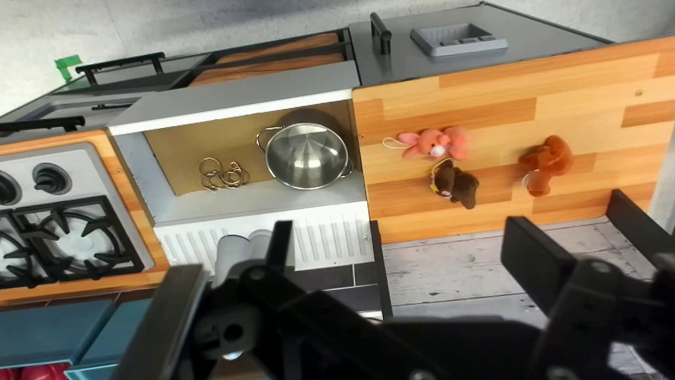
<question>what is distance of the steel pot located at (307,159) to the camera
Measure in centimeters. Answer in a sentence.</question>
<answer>The steel pot located at (307,159) lies at roughly 59.2 centimeters from the camera.</answer>
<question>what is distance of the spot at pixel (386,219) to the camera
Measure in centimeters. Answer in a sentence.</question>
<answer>The spot at pixel (386,219) lies at roughly 56.7 centimeters from the camera.</answer>
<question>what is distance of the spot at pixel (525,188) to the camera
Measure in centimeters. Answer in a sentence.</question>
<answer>The spot at pixel (525,188) lies at roughly 53.8 centimeters from the camera.</answer>
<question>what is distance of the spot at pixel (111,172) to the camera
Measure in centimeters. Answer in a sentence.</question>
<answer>The spot at pixel (111,172) lies at roughly 53.0 centimeters from the camera.</answer>
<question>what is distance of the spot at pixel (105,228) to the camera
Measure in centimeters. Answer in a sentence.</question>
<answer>The spot at pixel (105,228) lies at roughly 54.9 centimeters from the camera.</answer>
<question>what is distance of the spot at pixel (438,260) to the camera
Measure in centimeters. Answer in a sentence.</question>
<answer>The spot at pixel (438,260) lies at roughly 55.0 centimeters from the camera.</answer>
